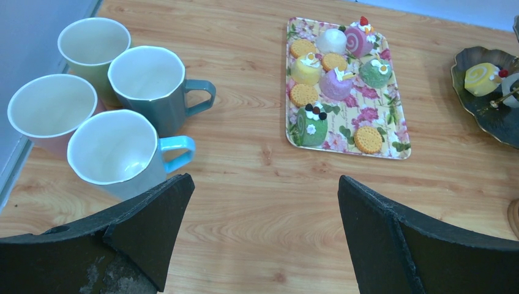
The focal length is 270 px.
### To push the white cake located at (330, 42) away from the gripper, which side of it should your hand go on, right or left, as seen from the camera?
left

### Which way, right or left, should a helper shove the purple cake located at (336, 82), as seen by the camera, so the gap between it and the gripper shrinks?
left

